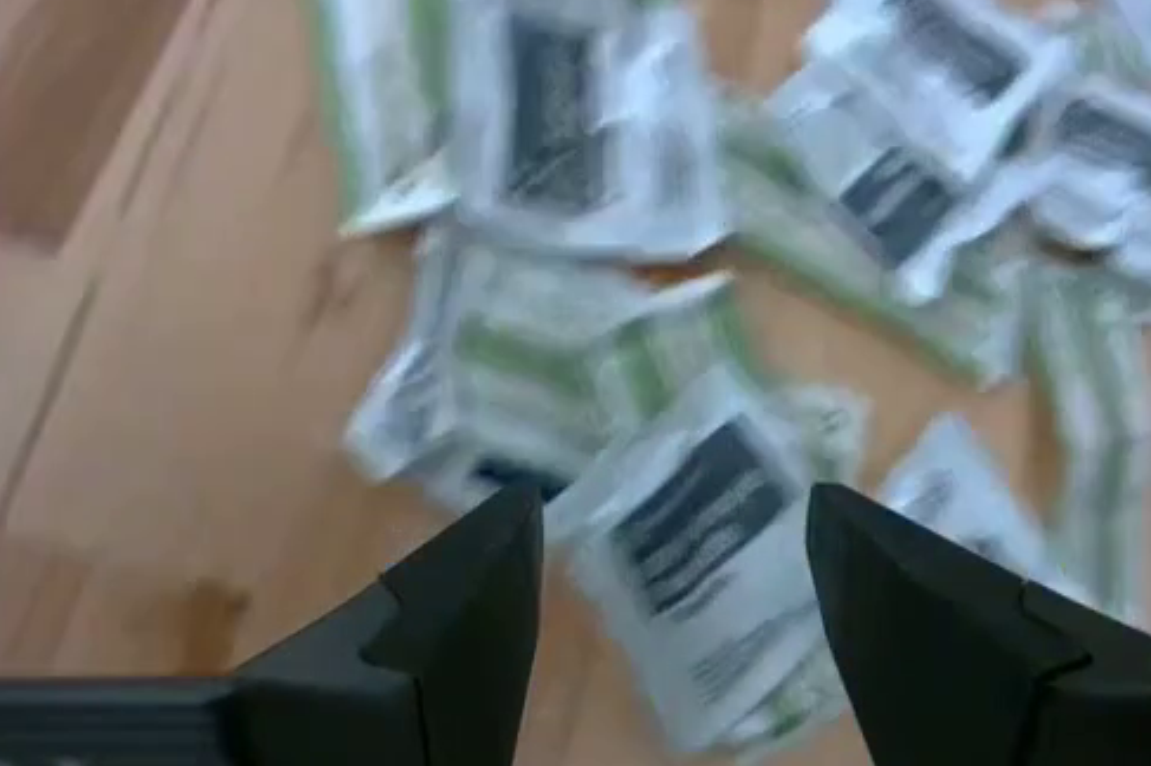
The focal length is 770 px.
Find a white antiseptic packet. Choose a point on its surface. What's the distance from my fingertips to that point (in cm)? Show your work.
Where the fingertips would meet: pixel (687, 523), depth ≈ 11.0 cm
White antiseptic packet: pixel (684, 509), depth ≈ 13.6 cm
Ahead = object depth - fingertip depth = 13.6 - 11.0 = 2.6 cm
Right of the fingertips ≈ 0.2 cm
Down from the fingertips ≈ 0.2 cm
Straight-line distance = √(ahead² + right² + down²) = √(2.6² + 0.2² + 0.2²) = 2.6 cm
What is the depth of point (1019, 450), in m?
0.172
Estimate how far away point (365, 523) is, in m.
0.122
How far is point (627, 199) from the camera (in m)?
0.142
